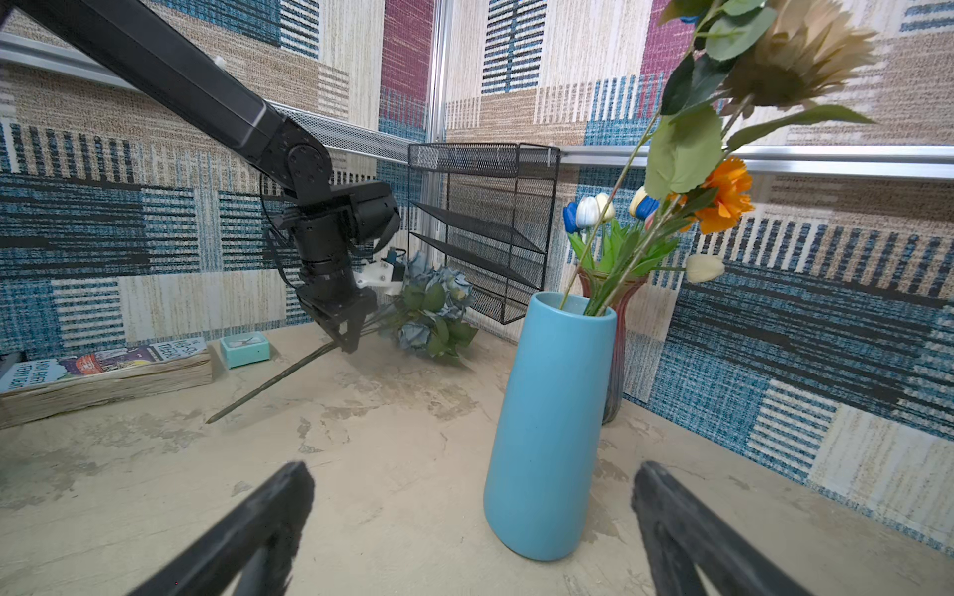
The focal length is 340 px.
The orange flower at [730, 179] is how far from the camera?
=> approximately 10.7 inches
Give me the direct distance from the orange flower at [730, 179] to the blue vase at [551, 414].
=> approximately 9.1 inches
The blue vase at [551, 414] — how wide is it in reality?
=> approximately 3.3 inches
